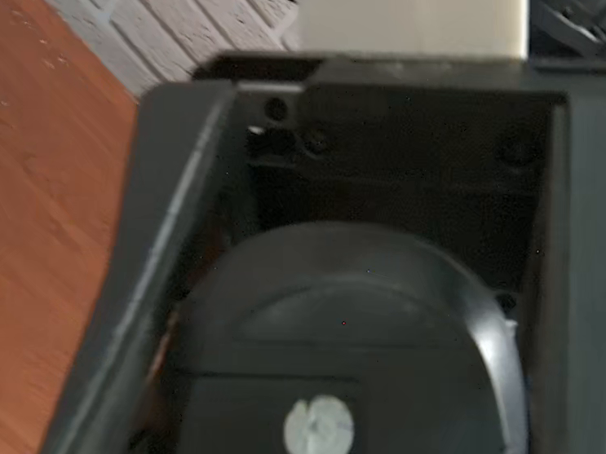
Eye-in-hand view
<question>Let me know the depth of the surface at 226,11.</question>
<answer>roughly 61.0 centimeters</answer>
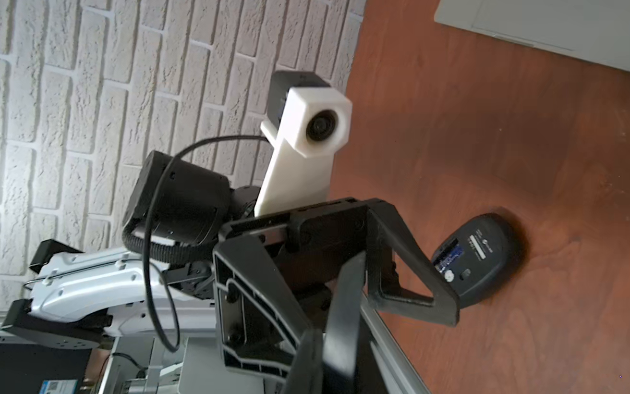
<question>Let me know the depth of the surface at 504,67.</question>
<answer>roughly 30.8 centimeters</answer>
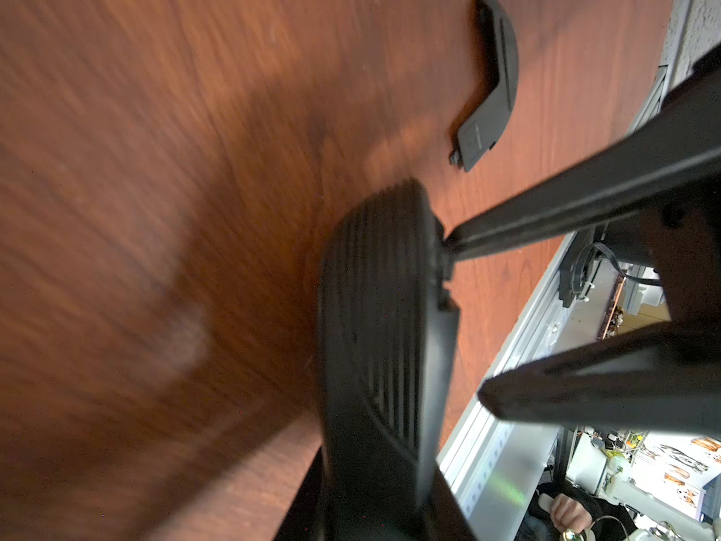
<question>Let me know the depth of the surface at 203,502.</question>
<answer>roughly 8.7 centimeters</answer>
